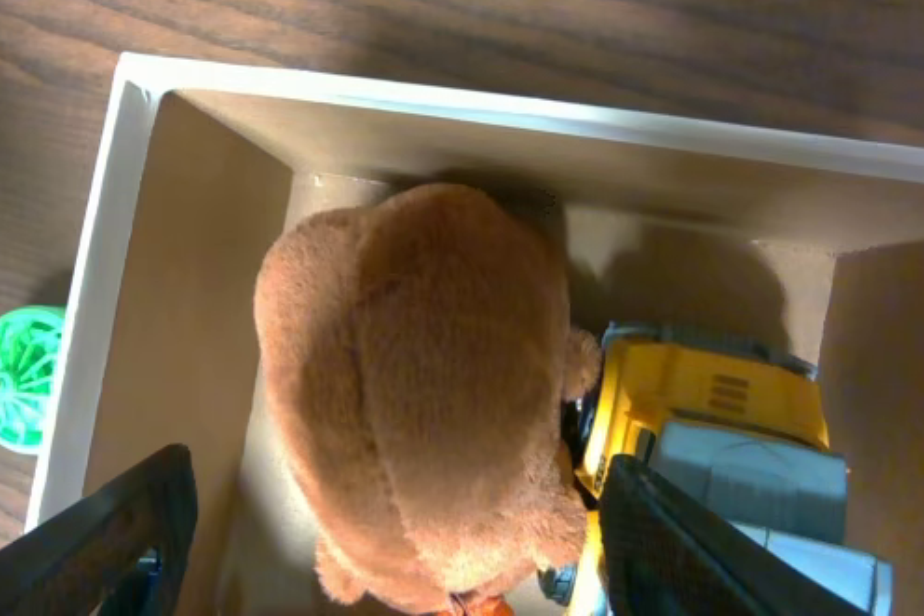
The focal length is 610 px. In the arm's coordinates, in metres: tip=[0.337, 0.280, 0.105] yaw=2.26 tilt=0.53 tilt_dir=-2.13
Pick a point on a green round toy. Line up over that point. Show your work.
Green round toy: at (13, 356)
Where the gripper would land: (420, 459)
Offset right in the picture ≈ -0.150 m
Offset up in the picture ≈ 0.015 m
Picture right, in the arm's axes = (cos(yaw), sin(yaw)) = (cos(2.26), sin(2.26)) = (-0.636, 0.772)
Picture up, in the arm's axes = (-sin(yaw), cos(yaw)) = (-0.772, -0.636)
Move = offset right × picture right + offset up × picture up = -0.150 × (-0.636, 0.772) + 0.015 × (-0.772, -0.636) = (0.084, -0.125) m
Goal = tip + move = (0.337, 0.280) + (0.084, -0.125) = (0.421, 0.155) m
Distance to move = √(0.084² + (-0.125)²) = 0.151 m
Already lined up (within 0.02 m)? 0.151 ≥ 0.02, so no
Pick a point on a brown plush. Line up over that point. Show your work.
Brown plush: at (427, 358)
Where the gripper would land: (420, 459)
Offset right in the picture ≈ 0.002 m
Offset up in the picture ≈ 0.021 m
Picture right, in the arm's axes = (cos(yaw), sin(yaw)) = (cos(2.26), sin(2.26)) = (-0.636, 0.772)
Picture up, in the arm's axes = (-sin(yaw), cos(yaw)) = (-0.772, -0.636)
Move = offset right × picture right + offset up × picture up = 0.002 × (-0.636, 0.772) + 0.021 × (-0.772, -0.636) = (-0.017, -0.012) m
Goal = tip + move = (0.337, 0.280) + (-0.017, -0.012) = (0.320, 0.268) m
Distance to move = √((-0.017)² + (-0.012)²) = 0.021 m
Already lined up (within 0.02 m)? 0.021 ≥ 0.02, so no
